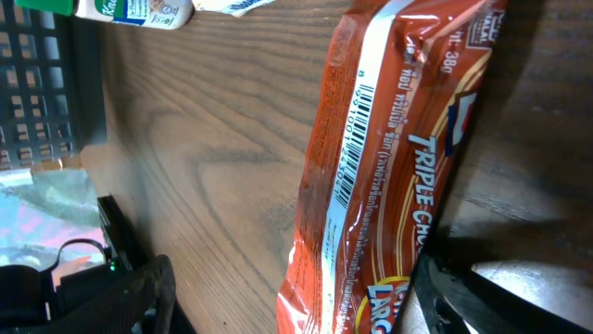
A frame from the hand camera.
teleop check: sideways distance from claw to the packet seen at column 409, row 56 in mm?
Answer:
26 mm to the right
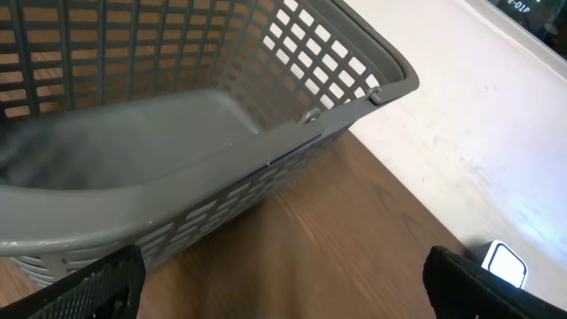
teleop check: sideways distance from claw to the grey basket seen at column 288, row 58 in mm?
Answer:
4 mm to the right
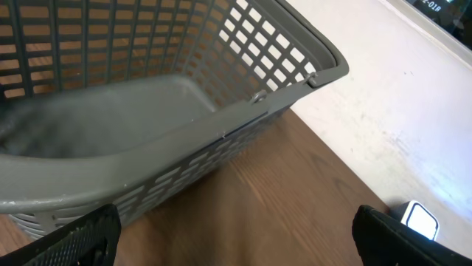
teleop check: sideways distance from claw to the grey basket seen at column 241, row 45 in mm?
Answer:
7 mm to the right
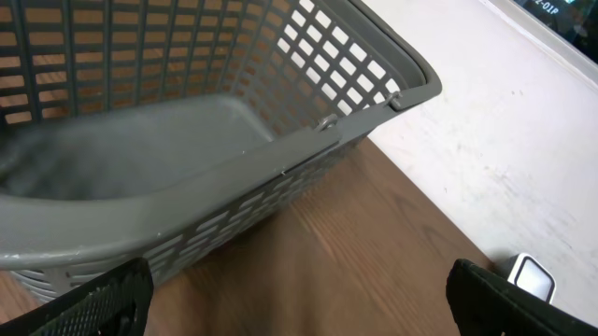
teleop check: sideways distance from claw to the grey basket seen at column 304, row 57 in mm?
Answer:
4 mm to the right
